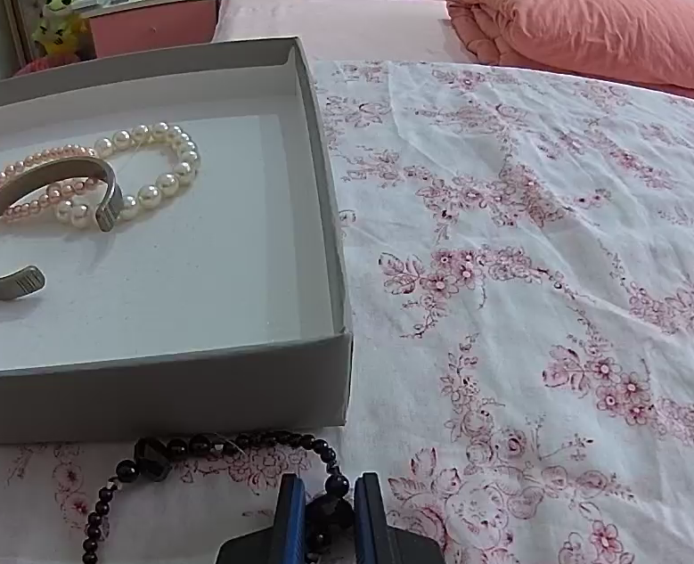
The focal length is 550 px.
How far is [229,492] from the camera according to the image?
12.5 cm

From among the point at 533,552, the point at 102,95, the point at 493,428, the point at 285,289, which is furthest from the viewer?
the point at 102,95

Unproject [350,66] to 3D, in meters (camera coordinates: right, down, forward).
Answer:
(0.003, -0.134, 0.323)

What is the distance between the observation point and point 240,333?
0.160 m

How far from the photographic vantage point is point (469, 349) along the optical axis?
0.160 meters

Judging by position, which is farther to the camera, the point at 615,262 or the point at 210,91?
the point at 210,91

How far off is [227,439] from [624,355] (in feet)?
0.409

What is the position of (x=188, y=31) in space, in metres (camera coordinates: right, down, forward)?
(-0.519, -0.858, 1.668)

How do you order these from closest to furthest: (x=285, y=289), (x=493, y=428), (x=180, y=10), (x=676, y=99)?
1. (x=493, y=428)
2. (x=285, y=289)
3. (x=676, y=99)
4. (x=180, y=10)

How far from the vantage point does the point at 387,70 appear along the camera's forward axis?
319mm

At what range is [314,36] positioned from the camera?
1.233m

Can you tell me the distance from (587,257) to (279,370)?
0.439ft

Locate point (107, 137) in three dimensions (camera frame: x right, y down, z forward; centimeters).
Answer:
(-11.1, -7.1, 23.7)

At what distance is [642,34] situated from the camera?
904 millimetres

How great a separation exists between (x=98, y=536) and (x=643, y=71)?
115.0 centimetres

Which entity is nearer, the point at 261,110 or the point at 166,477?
the point at 166,477

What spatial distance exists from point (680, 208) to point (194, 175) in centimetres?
22.0

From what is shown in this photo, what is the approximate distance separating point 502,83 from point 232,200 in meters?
0.199

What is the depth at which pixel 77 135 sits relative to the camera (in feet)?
0.824

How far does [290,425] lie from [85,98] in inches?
8.81

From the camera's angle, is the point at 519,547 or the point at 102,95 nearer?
the point at 519,547

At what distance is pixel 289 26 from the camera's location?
128.3 centimetres

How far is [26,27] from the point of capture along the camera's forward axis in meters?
1.729
